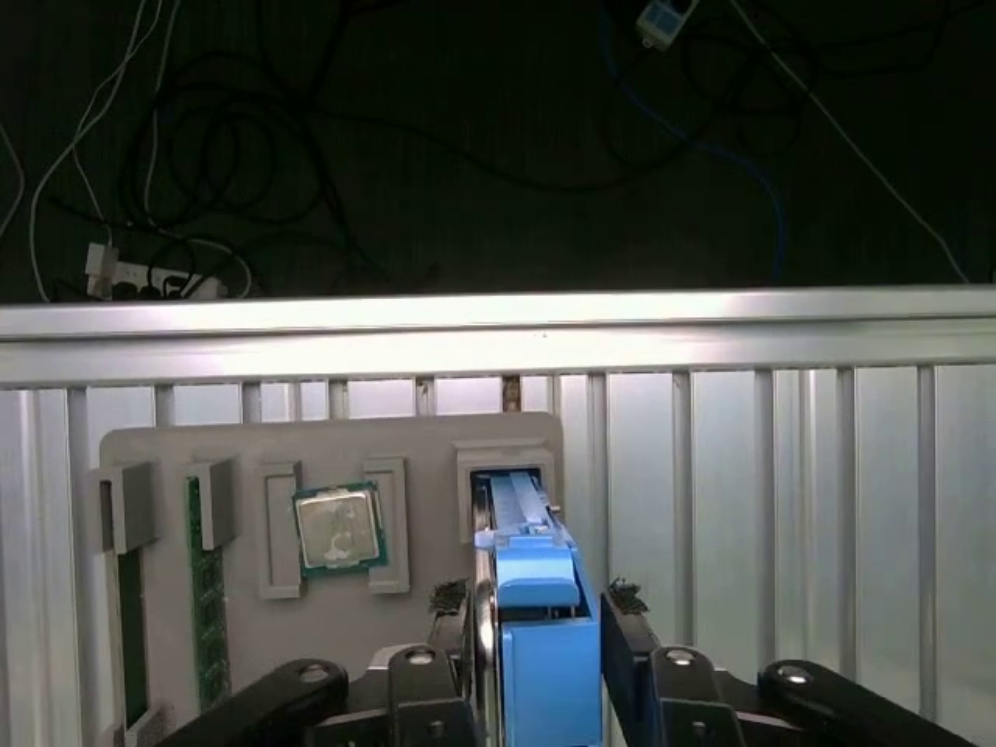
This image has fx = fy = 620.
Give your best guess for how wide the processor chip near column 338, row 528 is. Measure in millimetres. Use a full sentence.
To grasp the processor chip near column 338, row 528, the gripper must open about 36 mm.
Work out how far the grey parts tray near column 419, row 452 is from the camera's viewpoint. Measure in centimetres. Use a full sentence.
In this image, the depth of the grey parts tray near column 419, row 452 is roughly 27.7 cm.
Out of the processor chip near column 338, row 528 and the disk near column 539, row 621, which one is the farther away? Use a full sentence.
For the processor chip near column 338, row 528 versus the disk near column 539, row 621, the deeper object is the processor chip.
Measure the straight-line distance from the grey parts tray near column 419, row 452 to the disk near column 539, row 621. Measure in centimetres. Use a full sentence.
Going straight from the grey parts tray near column 419, row 452 to the disk near column 539, row 621 covers 15.6 cm.
